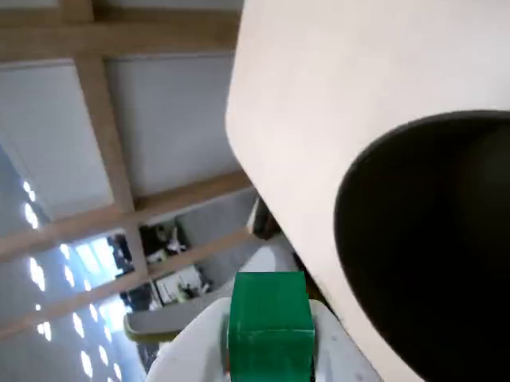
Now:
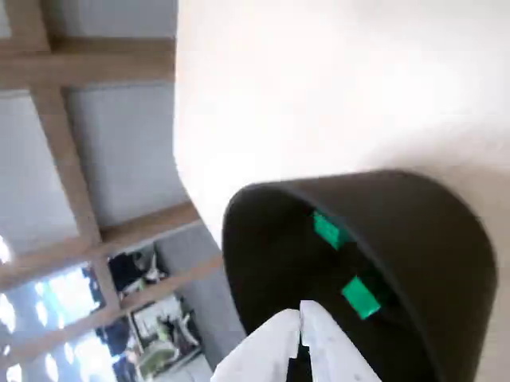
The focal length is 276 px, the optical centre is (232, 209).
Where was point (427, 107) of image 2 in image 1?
out of view
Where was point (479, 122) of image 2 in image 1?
out of view
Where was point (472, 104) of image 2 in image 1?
out of view
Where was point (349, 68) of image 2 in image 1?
out of view
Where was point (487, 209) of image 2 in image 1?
out of view
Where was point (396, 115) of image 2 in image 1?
out of view
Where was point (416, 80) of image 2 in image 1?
out of view
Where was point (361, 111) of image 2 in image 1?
out of view
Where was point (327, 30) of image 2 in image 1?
out of view
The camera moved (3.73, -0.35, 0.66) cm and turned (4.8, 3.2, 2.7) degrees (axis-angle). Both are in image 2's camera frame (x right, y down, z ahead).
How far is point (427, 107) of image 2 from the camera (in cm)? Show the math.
Same point in image 1: out of view, so can't triangulate
Depth by eye ≈ 14.2 cm
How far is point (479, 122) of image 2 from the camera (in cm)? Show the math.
Same point in image 1: out of view, so can't triangulate
Depth by eye ≈ 12.5 cm
